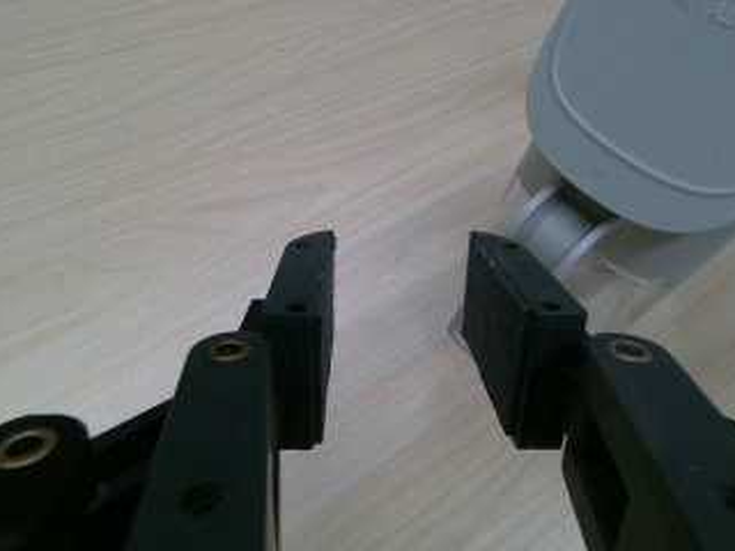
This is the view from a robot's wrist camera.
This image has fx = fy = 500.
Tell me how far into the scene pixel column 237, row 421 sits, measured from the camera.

2.4 inches

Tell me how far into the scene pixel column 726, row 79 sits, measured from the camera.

5.2 inches

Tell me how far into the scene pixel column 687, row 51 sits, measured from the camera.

5.4 inches

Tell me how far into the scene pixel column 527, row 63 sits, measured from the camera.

14.4 inches

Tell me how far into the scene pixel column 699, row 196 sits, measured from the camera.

5.3 inches

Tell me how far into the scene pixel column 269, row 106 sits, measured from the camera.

11.8 inches

